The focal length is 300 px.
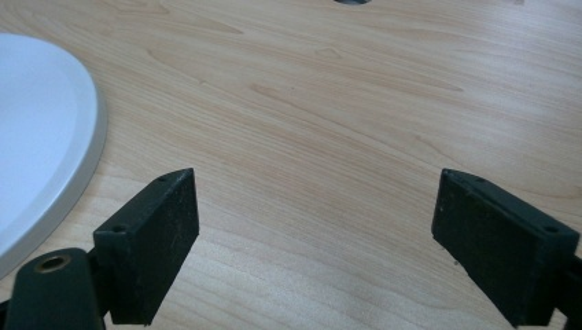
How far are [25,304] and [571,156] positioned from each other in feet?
0.857

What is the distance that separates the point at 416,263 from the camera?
0.147 metres

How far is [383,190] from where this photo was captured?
0.169 metres

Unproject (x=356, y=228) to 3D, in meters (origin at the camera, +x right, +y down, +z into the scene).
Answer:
(0.035, 0.033, 0.156)

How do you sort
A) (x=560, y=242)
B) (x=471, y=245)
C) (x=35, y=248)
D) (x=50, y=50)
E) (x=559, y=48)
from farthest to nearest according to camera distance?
1. (x=559, y=48)
2. (x=50, y=50)
3. (x=35, y=248)
4. (x=471, y=245)
5. (x=560, y=242)

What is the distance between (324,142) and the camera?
0.610 ft

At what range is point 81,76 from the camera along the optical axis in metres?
0.197

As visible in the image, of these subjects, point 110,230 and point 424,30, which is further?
point 424,30

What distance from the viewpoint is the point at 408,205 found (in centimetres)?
16.4

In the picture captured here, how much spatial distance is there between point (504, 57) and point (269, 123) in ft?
0.652

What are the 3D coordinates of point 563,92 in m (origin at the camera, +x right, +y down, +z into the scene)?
(0.200, -0.053, 0.216)

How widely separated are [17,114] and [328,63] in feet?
0.674

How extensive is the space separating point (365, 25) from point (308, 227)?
0.189 meters

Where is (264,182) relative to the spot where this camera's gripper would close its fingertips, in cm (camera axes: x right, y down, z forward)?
(-2.4, 0.1, 5.7)

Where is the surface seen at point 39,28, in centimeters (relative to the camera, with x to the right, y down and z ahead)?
(-20.2, -11.1, 23.9)

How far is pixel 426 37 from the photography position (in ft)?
0.809

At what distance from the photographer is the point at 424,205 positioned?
164 mm

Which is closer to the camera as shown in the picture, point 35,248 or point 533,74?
point 35,248

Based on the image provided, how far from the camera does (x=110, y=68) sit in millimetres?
216

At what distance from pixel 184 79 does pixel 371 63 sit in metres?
0.139

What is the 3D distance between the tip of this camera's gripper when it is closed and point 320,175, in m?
0.061

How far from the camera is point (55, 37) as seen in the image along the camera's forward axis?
0.233 m

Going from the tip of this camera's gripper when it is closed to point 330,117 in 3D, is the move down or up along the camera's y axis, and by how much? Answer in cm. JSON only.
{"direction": "up", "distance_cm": 4.0}

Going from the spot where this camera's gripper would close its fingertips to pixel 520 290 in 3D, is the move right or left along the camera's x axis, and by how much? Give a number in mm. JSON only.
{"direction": "right", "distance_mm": 45}

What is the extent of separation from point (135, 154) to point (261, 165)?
0.076 m

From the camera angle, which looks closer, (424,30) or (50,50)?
(50,50)

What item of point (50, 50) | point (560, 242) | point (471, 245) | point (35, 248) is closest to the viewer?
point (560, 242)
